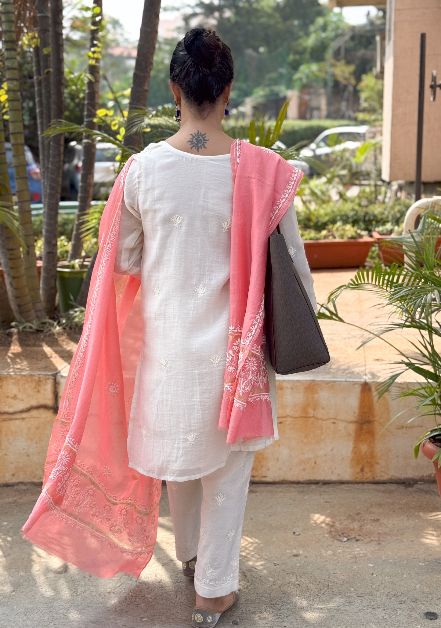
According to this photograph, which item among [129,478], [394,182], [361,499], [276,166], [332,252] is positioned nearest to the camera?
[276,166]

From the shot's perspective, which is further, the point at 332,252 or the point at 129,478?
the point at 332,252

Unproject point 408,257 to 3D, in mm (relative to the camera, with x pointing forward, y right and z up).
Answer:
(2744, 777, 233)

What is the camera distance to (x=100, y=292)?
2096 millimetres

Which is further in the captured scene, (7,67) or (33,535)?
(7,67)

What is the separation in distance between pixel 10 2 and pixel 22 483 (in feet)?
8.58

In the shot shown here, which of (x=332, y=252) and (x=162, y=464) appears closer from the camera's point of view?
(x=162, y=464)

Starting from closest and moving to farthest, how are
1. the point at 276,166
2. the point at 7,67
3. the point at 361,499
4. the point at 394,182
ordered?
the point at 276,166
the point at 361,499
the point at 7,67
the point at 394,182

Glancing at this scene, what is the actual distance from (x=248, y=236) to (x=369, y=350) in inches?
72.2

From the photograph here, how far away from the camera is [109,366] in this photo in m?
2.20

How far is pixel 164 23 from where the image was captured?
64750 mm

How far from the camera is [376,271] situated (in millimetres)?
2719

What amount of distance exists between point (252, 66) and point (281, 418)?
137ft

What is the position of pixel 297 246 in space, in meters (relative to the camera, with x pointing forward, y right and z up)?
(2.02, 0.24, 0.20)

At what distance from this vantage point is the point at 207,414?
2.03 m

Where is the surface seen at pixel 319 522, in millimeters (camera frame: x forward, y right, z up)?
(2910, 434, -915)

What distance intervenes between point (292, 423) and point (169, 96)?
2690 cm

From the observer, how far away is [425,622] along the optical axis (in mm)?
2199

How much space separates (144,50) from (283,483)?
249cm

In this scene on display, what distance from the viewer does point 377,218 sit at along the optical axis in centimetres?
692

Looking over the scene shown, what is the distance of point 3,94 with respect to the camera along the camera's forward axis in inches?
151

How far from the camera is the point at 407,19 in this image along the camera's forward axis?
7.08 metres

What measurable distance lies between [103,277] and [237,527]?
3.05 feet
